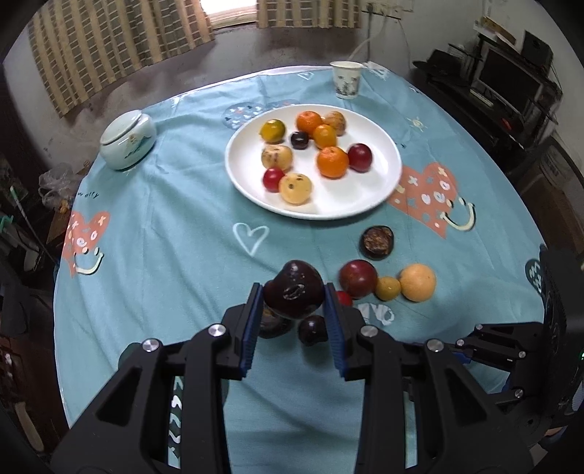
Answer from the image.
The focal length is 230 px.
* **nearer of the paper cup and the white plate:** the white plate
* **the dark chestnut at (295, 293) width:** 3.2 centimeters
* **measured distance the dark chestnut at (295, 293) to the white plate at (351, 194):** 21.1 centimeters
